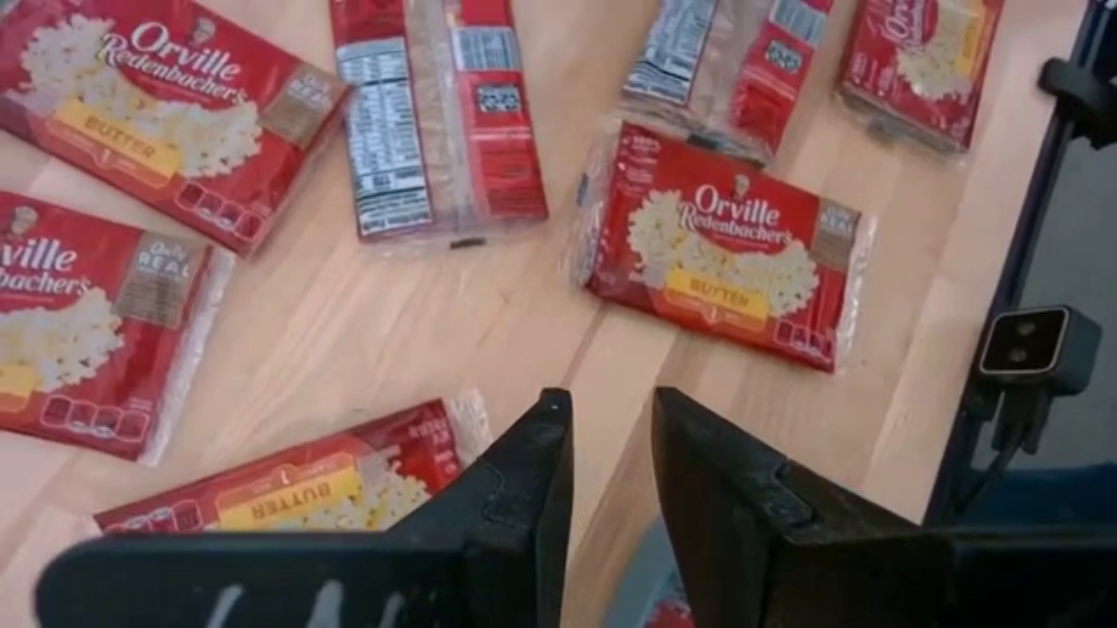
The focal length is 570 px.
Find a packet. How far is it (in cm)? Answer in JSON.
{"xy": [110, 286], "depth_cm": 26.2}
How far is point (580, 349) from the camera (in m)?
0.311
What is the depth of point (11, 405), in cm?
24.8
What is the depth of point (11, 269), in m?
0.256
